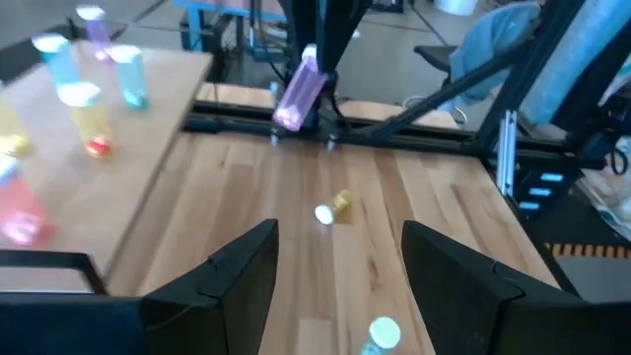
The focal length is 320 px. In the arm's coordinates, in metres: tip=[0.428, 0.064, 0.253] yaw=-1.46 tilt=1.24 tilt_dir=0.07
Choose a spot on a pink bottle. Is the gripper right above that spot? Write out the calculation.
Pink bottle: at (25, 226)
Spot straight below the gripper: below the picture
Error right in the picture ≈ -0.198 m
Error up in the picture ≈ 0.072 m
Picture right, in the arm's axes = (cos(yaw), sin(yaw)) = (cos(-1.46), sin(-1.46)) = (0.111, -0.994)
Picture up, in the arm's axes = (-sin(yaw), cos(yaw)) = (0.994, 0.111)
Move = error right × picture right + error up × picture up = -0.198 × (0.111, -0.994) + 0.072 × (0.994, 0.111) = (0.050, 0.205) m
New position = tip + move = (0.428, 0.064) + (0.050, 0.205) = (0.478, 0.269) m
Length of the move = √(0.050² + 0.205²) = 0.211 m
Lined up (within 0.02 m)? 0.211 ≥ 0.02, so no
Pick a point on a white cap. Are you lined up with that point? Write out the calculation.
White cap: at (80, 93)
Spot straight below the gripper: below the picture
Error right in the picture ≈ -0.200 m
Error up in the picture ≈ 0.171 m
Picture right, in the arm's axes = (cos(yaw), sin(yaw)) = (cos(-1.46), sin(-1.46)) = (0.111, -0.994)
Picture up, in the arm's axes = (-sin(yaw), cos(yaw)) = (0.994, 0.111)
Move = error right × picture right + error up × picture up = -0.200 × (0.111, -0.994) + 0.171 × (0.994, 0.111) = (0.148, 0.218) m
New position = tip + move = (0.428, 0.064) + (0.148, 0.218) = (0.576, 0.282) m
Length of the move = √(0.148² + 0.218²) = 0.263 m
Lined up (within 0.02 m)? 0.263 ≥ 0.02, so no
